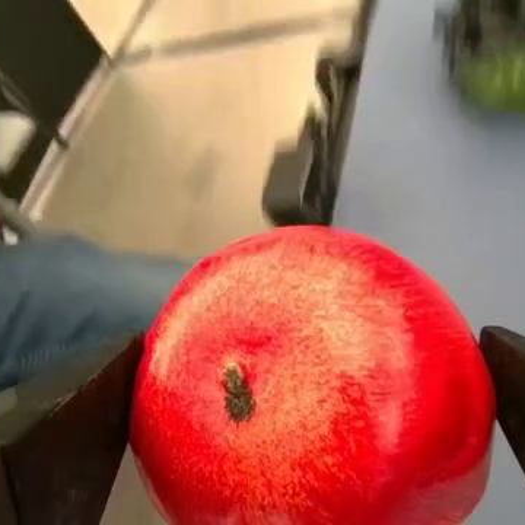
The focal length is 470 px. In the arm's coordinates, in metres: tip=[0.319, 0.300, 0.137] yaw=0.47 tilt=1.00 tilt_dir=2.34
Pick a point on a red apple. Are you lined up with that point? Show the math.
Red apple: pixel (315, 381)
Where the gripper would land, going straight down: (310, 344)
Gap right in the image: about 0.008 m
Gap up in the image: about -0.017 m
Image right, in the arm's axes = (cos(yaw), sin(yaw)) = (cos(0.47), sin(0.47)) = (0.892, 0.453)
Image up, in the arm's axes = (-sin(yaw), cos(yaw)) = (-0.453, 0.892)
Move = gap right * image right + gap up * image up = 0.008 * (0.892, 0.453) + (-0.017) * (-0.453, 0.892) = (0.015, -0.012) m
Target = tip + move = (0.319, 0.300) + (0.015, -0.012) = (0.334, 0.288) m
Distance to move = sqrt(0.015^2 + (-0.012)^2) = 0.019 m
Lined up (within 0.02 m)? 0.019 < 0.02, so yes
